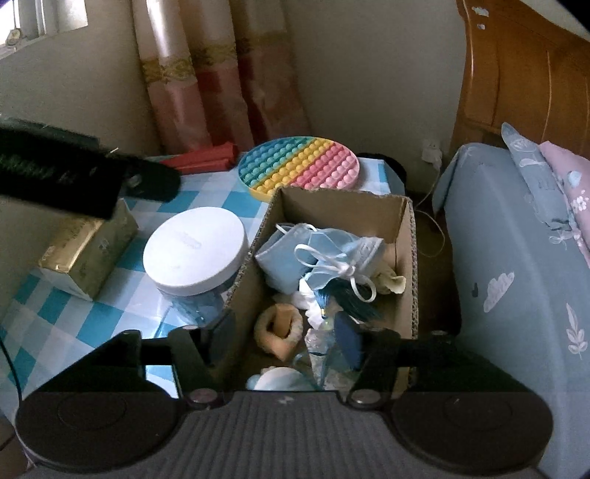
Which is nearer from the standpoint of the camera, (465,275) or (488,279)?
(488,279)

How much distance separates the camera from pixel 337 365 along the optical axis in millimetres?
177

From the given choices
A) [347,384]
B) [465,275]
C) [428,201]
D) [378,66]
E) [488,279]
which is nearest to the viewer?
[347,384]

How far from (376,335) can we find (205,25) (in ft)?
2.161

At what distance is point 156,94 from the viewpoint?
21.57 inches

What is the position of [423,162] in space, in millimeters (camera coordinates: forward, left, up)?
(1052, -602, 396)

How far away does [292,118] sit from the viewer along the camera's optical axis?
3.100ft

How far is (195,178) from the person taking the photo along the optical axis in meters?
0.448

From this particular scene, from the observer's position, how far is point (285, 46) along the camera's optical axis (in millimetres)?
770

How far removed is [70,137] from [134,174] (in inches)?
1.42

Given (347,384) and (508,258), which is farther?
(508,258)

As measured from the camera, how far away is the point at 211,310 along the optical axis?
235 millimetres

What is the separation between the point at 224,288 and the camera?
0.728 ft

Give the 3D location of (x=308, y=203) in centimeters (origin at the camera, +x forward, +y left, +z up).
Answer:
(28.2, -2.4, 5.1)

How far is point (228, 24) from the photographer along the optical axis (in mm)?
447

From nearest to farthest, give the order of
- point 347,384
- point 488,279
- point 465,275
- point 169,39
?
1. point 347,384
2. point 169,39
3. point 488,279
4. point 465,275

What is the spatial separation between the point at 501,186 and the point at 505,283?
288 mm

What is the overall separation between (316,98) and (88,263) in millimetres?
1021

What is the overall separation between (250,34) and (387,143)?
729 mm

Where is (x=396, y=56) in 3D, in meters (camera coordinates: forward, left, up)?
(0.765, -0.411, 0.730)

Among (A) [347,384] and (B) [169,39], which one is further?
(B) [169,39]

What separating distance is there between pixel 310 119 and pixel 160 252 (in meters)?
1.016

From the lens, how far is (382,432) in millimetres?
43
